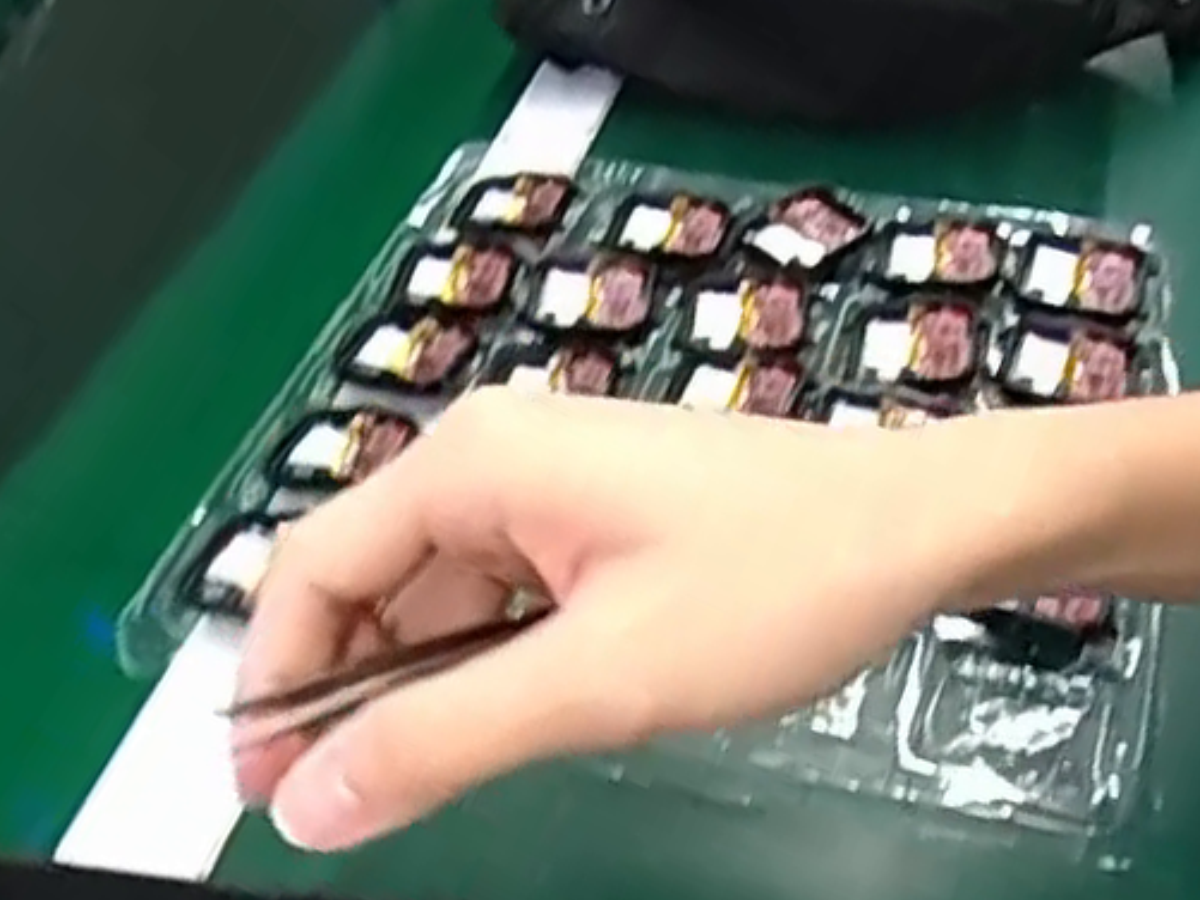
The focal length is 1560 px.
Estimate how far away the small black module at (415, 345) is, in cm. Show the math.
Endpoints: (350, 337), (472, 361)
Real size ≈ 4.2 cm
Size in pixels = √((472 − 350)² + (361 − 337)²) = 124 px
Distance = focal length × real size ÷ size in pixels = 1560 × 4.2 ÷ 124 = 52.8 cm
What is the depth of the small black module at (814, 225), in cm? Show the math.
Endpoints: (771, 262), (841, 197)
Real size ≈ 3.5 cm
Size in pixels = √((841 − 771)² + (262 − 197)²) = 96 px
Distance = focal length × real size ÷ size in pixels = 1560 × 3.5 ÷ 96 = 56.9 cm
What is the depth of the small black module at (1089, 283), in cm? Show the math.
Endpoints: (1017, 265), (1148, 287)
Real size ≈ 4.5 cm
Size in pixels = √((1148 − 1017)² + (287 − 265)²) = 133 px
Distance = focal length × real size ÷ size in pixels = 1560 × 4.5 ÷ 133 = 52.8 cm
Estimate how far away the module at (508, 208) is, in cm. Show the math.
Endpoints: (462, 197), (568, 209)
Real size ≈ 4.0 cm
Size in pixels = √((568 − 462)² + (209 − 197)²) = 107 px
Distance = focal length × real size ÷ size in pixels = 1560 × 4.0 ÷ 107 = 58.3 cm
